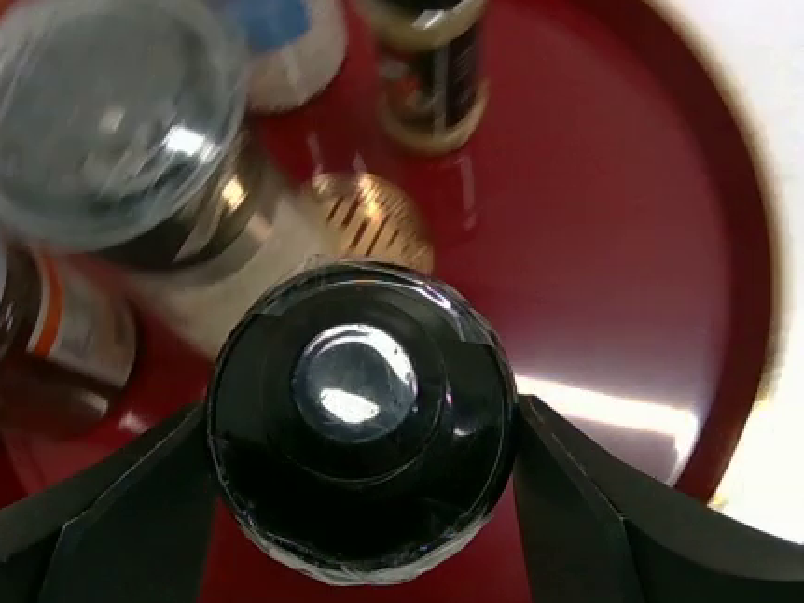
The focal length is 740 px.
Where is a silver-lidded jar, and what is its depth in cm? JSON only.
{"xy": [101, 140], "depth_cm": 14.1}
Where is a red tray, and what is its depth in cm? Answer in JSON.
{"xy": [599, 221], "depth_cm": 26.8}
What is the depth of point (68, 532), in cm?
8.2
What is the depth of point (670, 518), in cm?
8.4
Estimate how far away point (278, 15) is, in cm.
24.4
